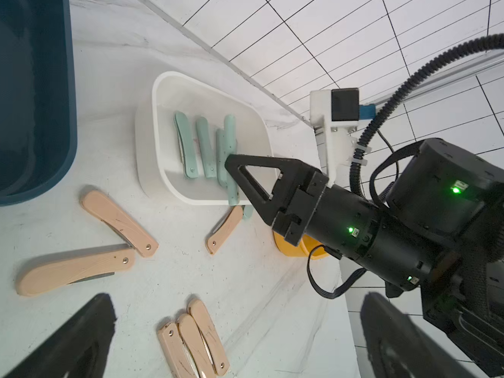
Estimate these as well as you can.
- I need to line up with the white rectangular plastic storage box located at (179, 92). How far sideways? Measure in cm.
- 7.3 cm left.
- How far must the jaws travel forward to reach the level of the white rectangular plastic storage box? Measure in cm.
- 30.1 cm.
